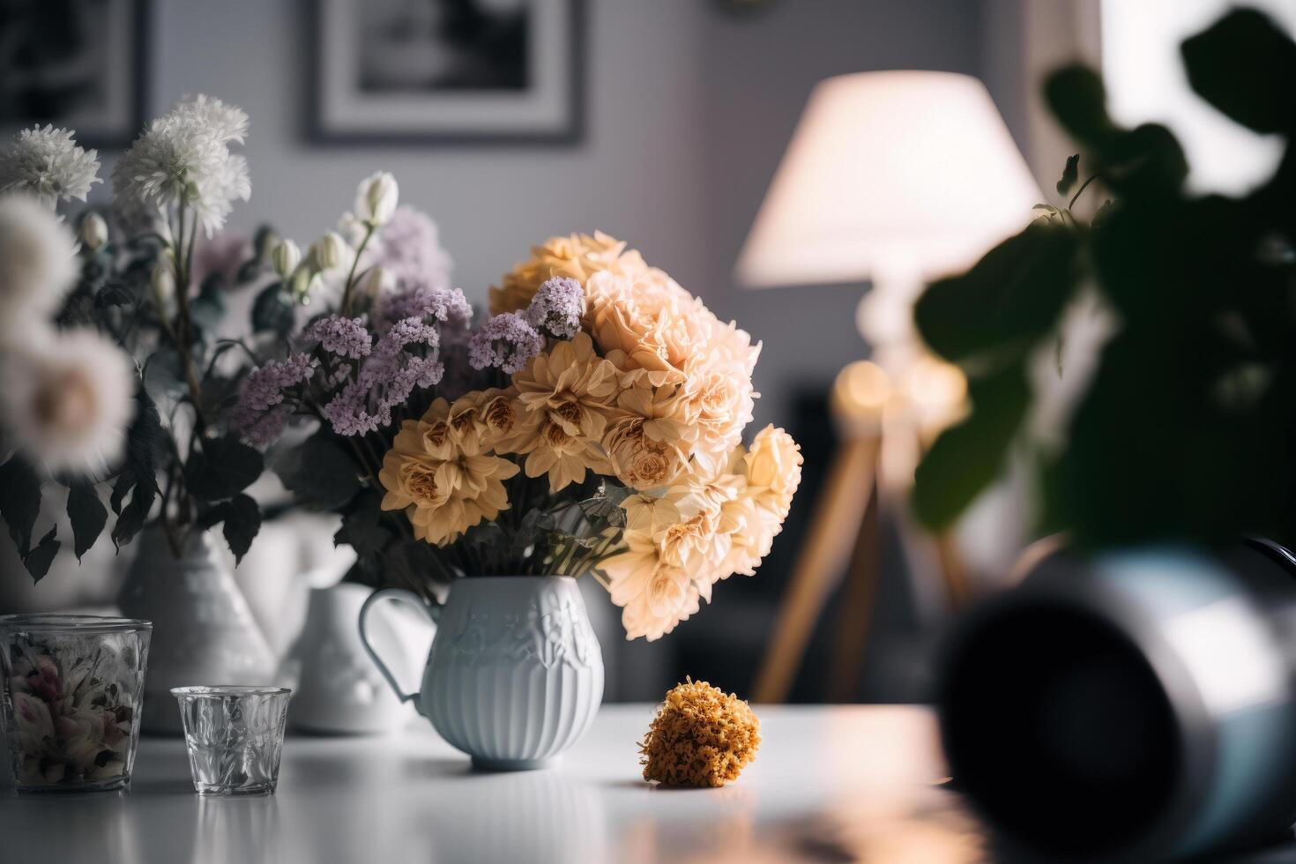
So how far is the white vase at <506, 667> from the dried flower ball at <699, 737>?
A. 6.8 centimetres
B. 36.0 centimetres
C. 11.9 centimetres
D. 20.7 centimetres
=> C
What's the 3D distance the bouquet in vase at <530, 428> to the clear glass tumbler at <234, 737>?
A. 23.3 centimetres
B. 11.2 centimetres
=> A
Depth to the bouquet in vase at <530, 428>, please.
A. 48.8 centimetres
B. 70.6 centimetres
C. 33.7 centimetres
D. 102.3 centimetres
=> D
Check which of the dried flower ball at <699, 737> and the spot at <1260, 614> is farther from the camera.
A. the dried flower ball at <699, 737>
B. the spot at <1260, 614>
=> A
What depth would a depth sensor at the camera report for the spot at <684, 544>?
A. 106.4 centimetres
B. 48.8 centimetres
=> A
